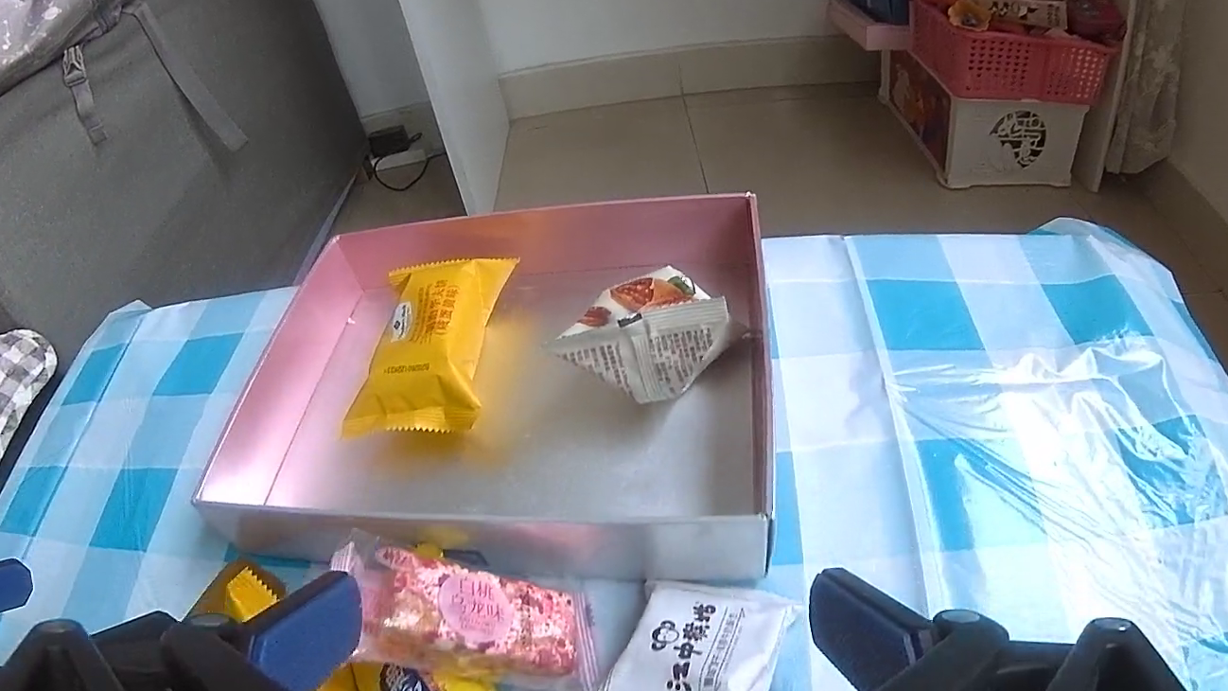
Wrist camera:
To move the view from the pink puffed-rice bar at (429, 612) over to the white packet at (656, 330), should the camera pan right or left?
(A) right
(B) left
(A)
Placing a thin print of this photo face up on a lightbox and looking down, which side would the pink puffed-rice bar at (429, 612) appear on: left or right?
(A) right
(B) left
(B)
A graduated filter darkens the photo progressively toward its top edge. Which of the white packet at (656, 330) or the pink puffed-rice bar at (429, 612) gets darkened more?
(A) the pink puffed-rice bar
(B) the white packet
(B)
